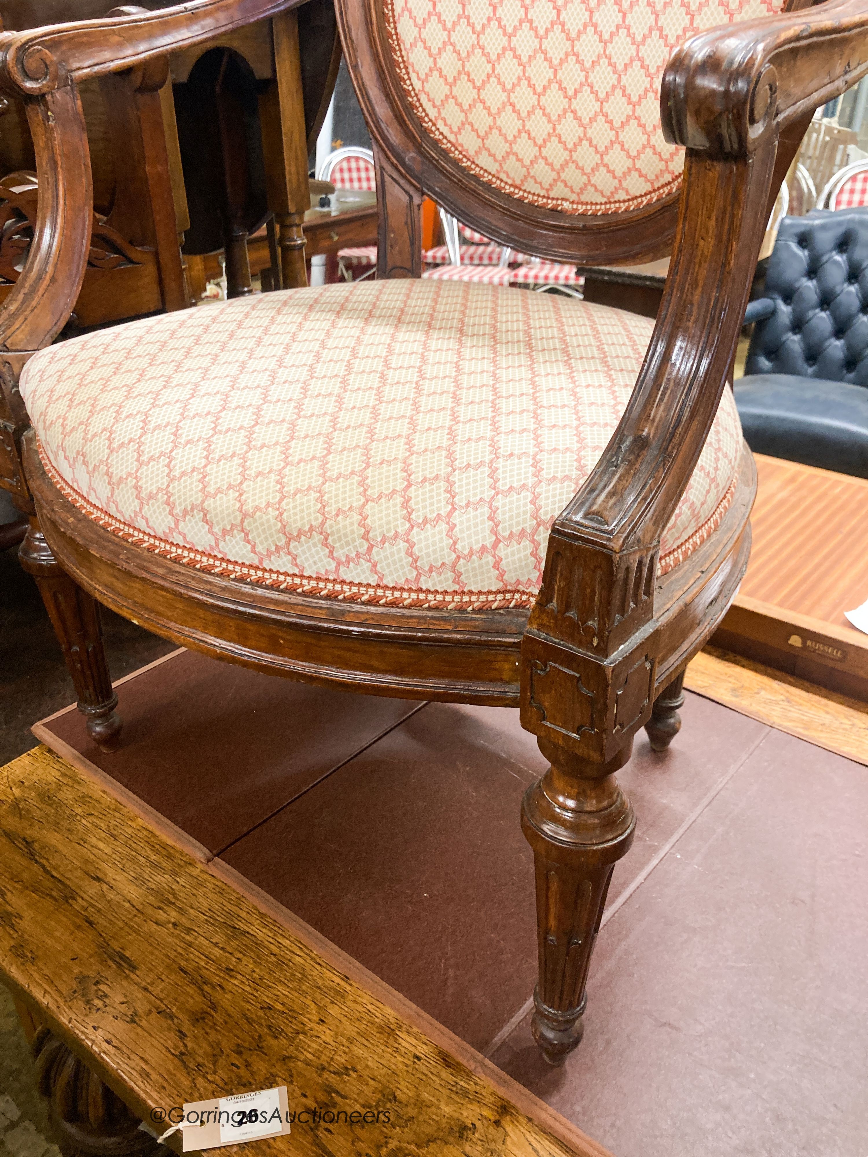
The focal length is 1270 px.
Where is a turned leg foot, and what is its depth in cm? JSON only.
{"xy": [571, 883], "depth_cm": 96.6}
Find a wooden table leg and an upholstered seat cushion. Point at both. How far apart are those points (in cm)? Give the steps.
Wooden table leg: at (287, 152), depth ≈ 160.4 cm
Upholstered seat cushion: at (357, 436), depth ≈ 95.0 cm
Gap in the image plane ≈ 45.1 cm
Depth gap = 160.4 - 95.0 = 65.4 cm
Straight-line distance = sqrt(gap in the image plane^2 + depth gap^2) = sqrt(45.1^2 + 65.4^2) = 79.4 cm
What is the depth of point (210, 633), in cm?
103.4
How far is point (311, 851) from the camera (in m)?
1.326
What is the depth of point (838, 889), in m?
1.284
